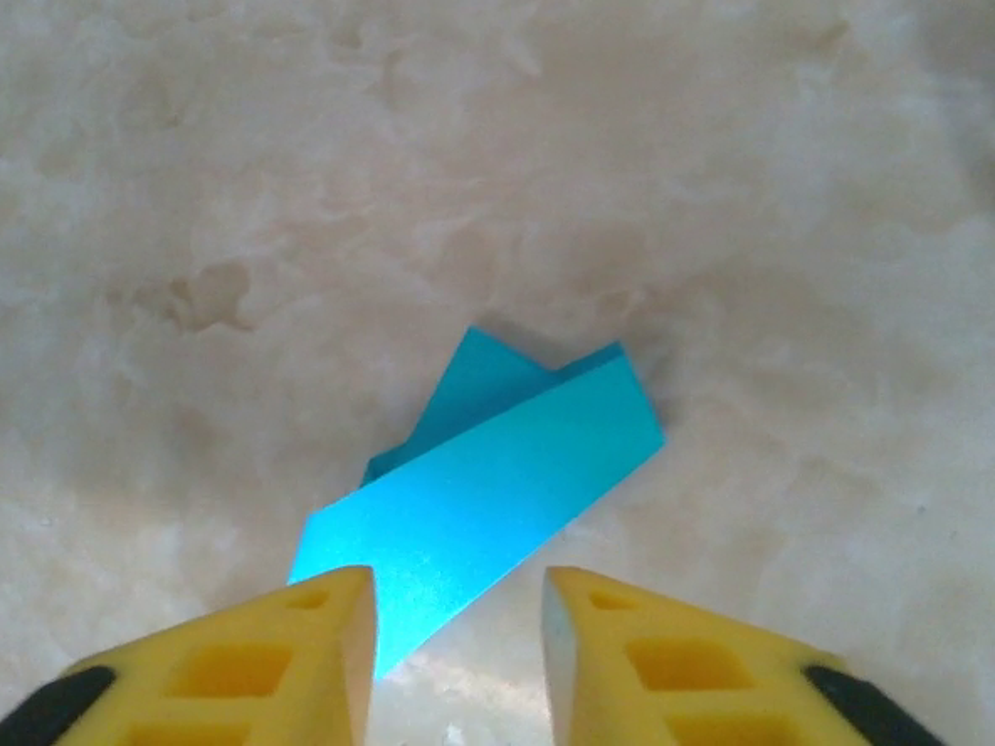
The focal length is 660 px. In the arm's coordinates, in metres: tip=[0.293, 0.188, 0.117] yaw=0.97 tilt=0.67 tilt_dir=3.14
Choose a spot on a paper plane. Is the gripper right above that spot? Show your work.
Paper plane: pixel (491, 478)
Spot straight below the gripper: (601, 506)
Error right in the picture ≈ -0.026 m
Error up in the picture ≈ 0.009 m
Picture right, in the arm's axes = (cos(yaw), sin(yaw)) = (cos(0.97), sin(0.97)) = (0.565, 0.825)
Picture up, in the arm's axes = (-sin(yaw), cos(yaw)) = (-0.825, 0.565)
Move = error right × picture right + error up × picture up = -0.026 × (0.565, 0.825) + 0.009 × (-0.825, 0.565) = (-0.022, -0.016) m
New position = tip + move = (0.293, 0.188) + (-0.022, -0.016) = (0.271, 0.172) m
Distance to move = √((-0.022)² + (-0.016)²) = 0.027 m
Lined up (within 0.02 m)? 0.027 ≥ 0.02, so no
